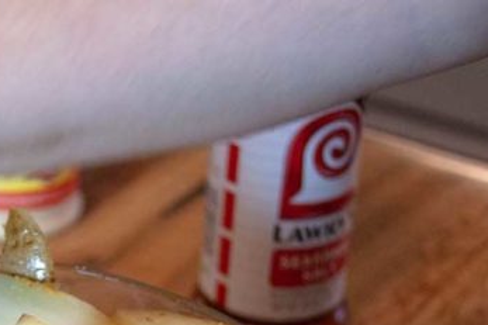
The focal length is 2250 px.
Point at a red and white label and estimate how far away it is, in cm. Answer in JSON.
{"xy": [280, 220], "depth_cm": 87.9}
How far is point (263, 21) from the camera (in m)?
0.635
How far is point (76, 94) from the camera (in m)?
0.636
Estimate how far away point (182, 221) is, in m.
0.988
